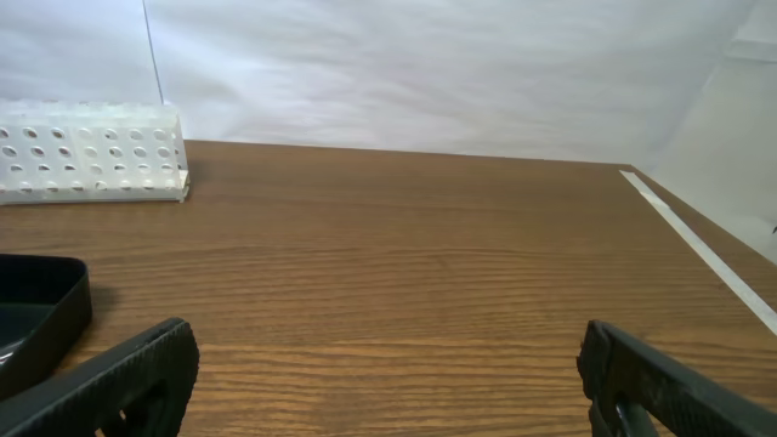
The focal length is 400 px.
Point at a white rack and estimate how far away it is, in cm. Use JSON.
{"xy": [88, 152], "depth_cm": 39.3}
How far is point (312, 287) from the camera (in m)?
0.356
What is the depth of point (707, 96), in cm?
62.7
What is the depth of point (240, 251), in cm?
38.6
